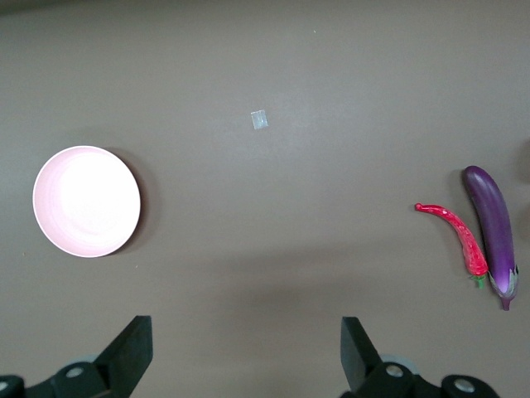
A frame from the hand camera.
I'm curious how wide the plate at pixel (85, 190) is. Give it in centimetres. Somewhere near 19.7 centimetres.
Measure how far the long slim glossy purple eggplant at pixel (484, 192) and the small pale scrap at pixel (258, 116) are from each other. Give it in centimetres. About 38.6 centimetres apart.
